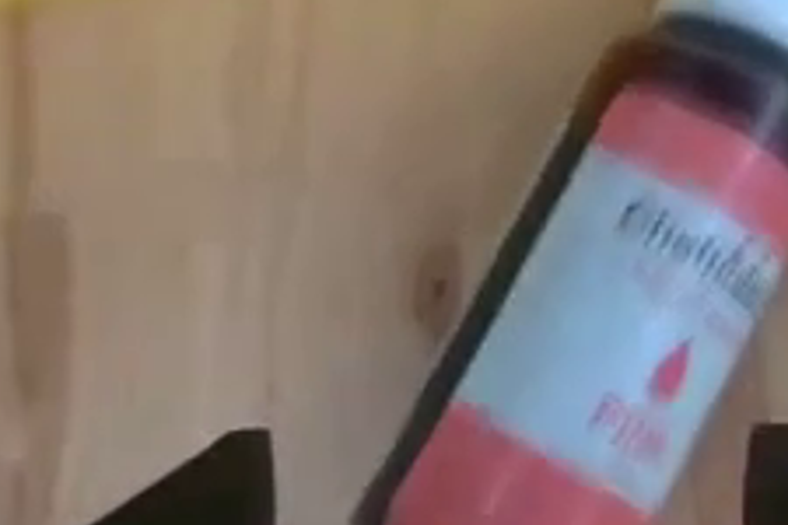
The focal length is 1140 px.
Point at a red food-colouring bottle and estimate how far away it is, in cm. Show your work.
Location: (628, 358)
Edges: (556, 153), (778, 272)
Apparent size = √((778 − 556)² + (272 − 153)²) = 252 px
Real size ≈ 3.1 cm
Depth = focal length × real size ÷ apparent size = 1140 × 3.1 ÷ 252 = 14.0 cm
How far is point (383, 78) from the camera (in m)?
0.183
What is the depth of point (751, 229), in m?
0.136
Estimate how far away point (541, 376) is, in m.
0.133
